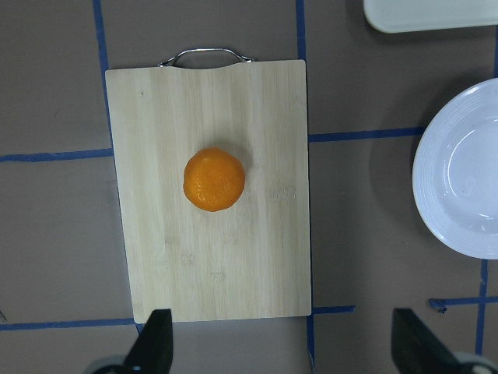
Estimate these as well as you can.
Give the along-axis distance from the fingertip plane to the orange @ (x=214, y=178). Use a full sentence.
Only counting the approach direction, the orange @ (x=214, y=178) is forward of the fingertip plane by 9.3 inches.
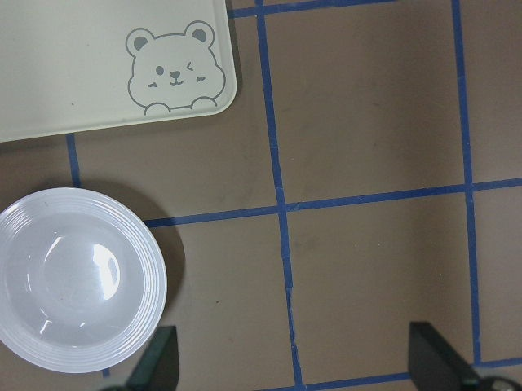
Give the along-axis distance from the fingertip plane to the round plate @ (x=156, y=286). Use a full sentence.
Only counting the approach direction, the round plate @ (x=156, y=286) is forward of the fingertip plane by 11.1 inches.
